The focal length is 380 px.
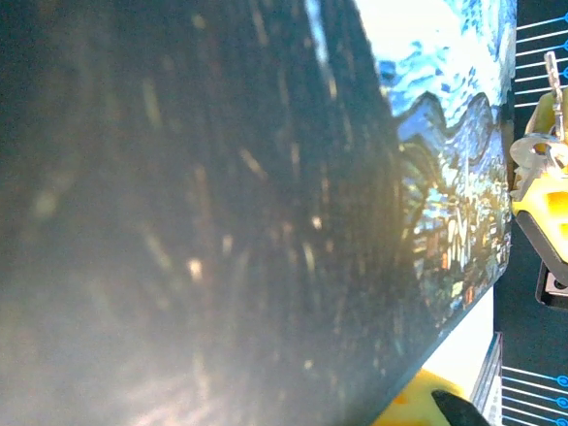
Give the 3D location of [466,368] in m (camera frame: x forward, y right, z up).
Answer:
(0.426, 0.207, -0.176)

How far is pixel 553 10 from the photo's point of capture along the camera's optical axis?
1.697 feet

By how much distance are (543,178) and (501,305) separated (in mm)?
604

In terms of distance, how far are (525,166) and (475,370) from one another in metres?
0.448

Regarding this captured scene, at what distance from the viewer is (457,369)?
0.392 metres

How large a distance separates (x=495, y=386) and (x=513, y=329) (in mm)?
96

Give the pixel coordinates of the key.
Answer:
[553, 79]

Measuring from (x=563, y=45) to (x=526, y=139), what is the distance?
1.853ft

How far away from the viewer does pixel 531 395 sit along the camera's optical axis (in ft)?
2.011

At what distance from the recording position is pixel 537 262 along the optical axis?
57.7 centimetres

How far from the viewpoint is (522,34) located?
0.541 meters

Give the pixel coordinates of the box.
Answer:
(216, 219)

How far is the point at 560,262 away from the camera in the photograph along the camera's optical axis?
13.0cm

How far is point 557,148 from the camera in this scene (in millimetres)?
99

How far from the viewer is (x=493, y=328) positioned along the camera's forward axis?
0.629 m

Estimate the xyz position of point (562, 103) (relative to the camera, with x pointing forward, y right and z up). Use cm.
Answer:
(9.6, 7.2, 2.8)
